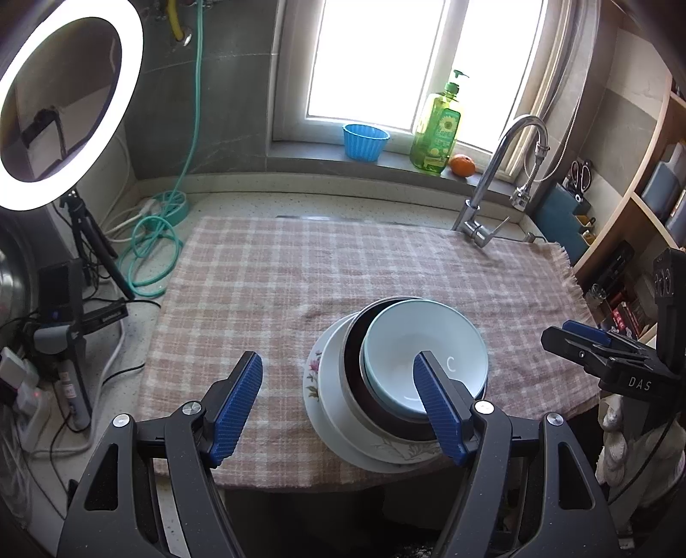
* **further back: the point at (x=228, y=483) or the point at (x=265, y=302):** The point at (x=265, y=302)
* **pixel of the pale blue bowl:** (x=404, y=336)
